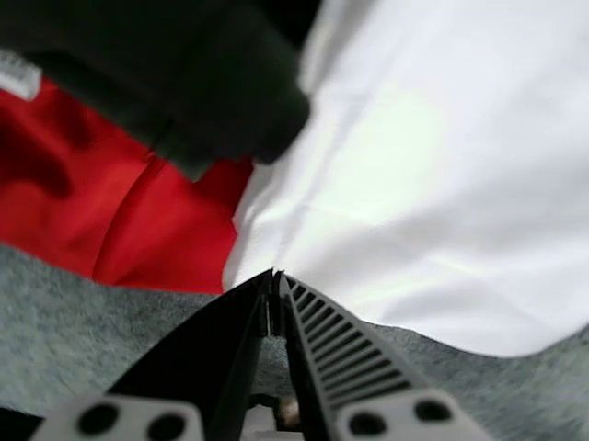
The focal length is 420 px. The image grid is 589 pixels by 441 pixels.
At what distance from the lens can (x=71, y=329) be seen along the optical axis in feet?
0.73

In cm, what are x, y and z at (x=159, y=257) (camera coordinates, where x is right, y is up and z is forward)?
(-5.3, -1.7, 17.3)

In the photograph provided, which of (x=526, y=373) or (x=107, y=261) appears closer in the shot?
(x=107, y=261)

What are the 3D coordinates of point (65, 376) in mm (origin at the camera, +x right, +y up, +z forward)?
(-129, -93, 244)

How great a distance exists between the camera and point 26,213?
0.524 feet

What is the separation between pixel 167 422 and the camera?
0.07m

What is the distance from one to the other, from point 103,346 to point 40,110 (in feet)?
0.46

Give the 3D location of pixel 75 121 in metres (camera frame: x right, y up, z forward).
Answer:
(-0.073, 0.033, 0.146)

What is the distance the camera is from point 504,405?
0.26 meters

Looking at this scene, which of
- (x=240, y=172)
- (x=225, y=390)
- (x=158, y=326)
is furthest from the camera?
(x=158, y=326)

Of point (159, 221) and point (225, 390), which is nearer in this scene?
point (225, 390)

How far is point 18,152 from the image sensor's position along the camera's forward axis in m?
0.15

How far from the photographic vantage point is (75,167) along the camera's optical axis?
15.3 cm

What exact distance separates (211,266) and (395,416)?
118mm

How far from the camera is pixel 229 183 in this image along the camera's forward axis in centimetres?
15.8

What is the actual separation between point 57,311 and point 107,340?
0.03m

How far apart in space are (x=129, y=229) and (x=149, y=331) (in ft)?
0.27

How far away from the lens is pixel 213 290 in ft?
0.61

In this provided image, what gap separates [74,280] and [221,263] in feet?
0.26

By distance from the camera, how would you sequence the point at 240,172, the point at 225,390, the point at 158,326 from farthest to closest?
the point at 158,326, the point at 240,172, the point at 225,390

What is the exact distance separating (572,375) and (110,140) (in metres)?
0.27

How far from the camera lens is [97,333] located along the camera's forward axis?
0.736ft

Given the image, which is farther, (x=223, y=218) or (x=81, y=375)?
(x=81, y=375)
